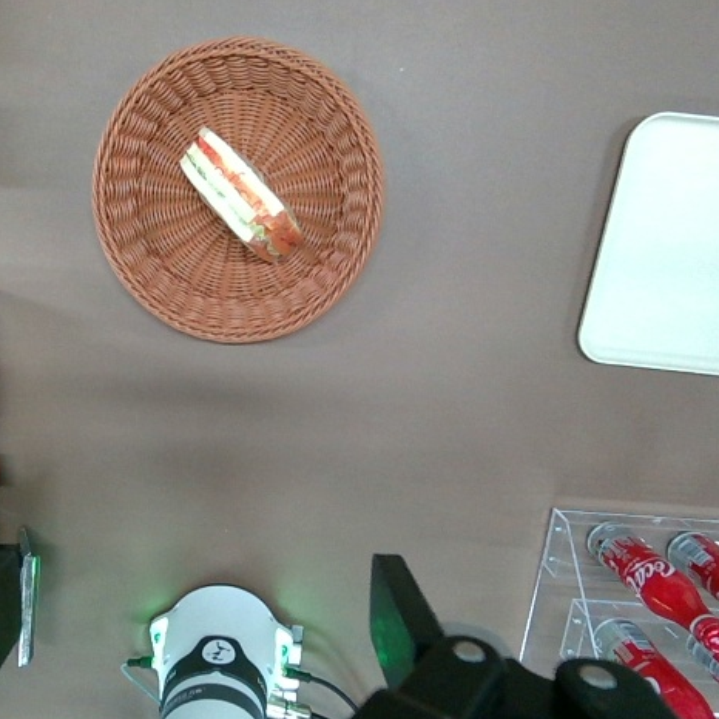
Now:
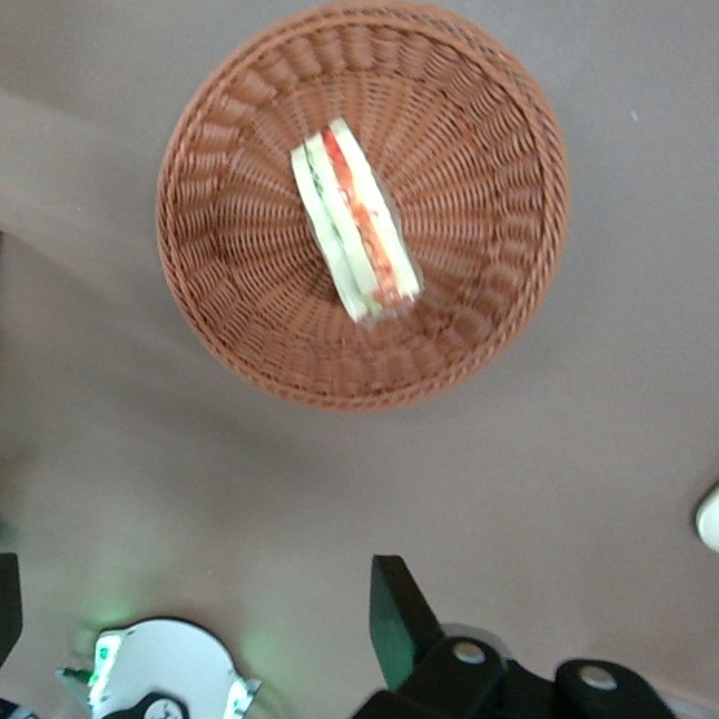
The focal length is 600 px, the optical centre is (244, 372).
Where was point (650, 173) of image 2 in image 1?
[428, 103]
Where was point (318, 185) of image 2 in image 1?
[201, 172]
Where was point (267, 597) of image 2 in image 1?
[281, 538]
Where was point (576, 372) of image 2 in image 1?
[442, 260]
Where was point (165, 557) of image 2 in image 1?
[186, 529]
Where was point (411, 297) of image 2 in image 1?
[280, 214]
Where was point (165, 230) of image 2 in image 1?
[107, 239]
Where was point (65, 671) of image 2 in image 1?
[128, 663]
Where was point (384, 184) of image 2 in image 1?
[250, 162]
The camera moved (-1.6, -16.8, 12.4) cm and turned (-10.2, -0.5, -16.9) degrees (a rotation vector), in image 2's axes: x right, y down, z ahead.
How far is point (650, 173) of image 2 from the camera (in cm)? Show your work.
Match in image 1: (428, 103)
Lens distortion: small
With the camera's turn undone = (428, 103) rotated by (10.2, 0.5, 16.9) degrees = (545, 38)
Shift in y = 38 - 173 = -135 px
Pixels from centre = 38 - 372 = -334 px
Depth = (focal length · move down - pixels from centre · move ahead) / shift = (600 · (-16.8) - (-334) · 12.4) / (-135) = (-10080 - (-4141.6)) / (-135) = -5938.4 / (-135) = 44.0 cm
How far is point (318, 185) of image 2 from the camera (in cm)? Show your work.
Match in image 1: (201, 172)
Lens distortion: small
With the camera's turn undone = (201, 172) rotated by (10.2, 0.5, 16.9) degrees = (284, 42)
Shift in y = 42 - 185 = -143 px
Pixels from centre = 42 - 372 = -330 px
Depth = (focal length · move down - pixels from centre · move ahead) / shift = (600 · (-16.8) - (-330) · 12.4) / (-143) = (-10080 - (-4092)) / (-143) = -5988 / (-143) = 41.9 cm
